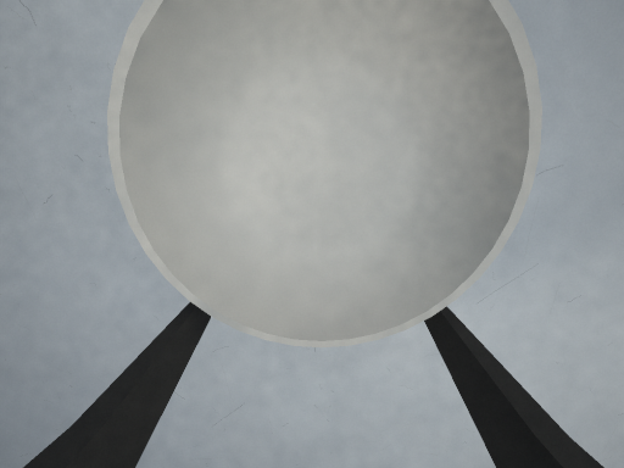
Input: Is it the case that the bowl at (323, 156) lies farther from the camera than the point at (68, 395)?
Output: No.
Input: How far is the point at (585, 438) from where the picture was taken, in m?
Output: Looks like 0.157 metres.
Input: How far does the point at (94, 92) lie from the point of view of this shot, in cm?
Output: About 9.0 centimetres.
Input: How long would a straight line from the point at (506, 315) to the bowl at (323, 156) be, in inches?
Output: approx 4.4 inches
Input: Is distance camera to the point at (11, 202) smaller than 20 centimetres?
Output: Yes.
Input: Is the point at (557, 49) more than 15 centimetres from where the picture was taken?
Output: No.
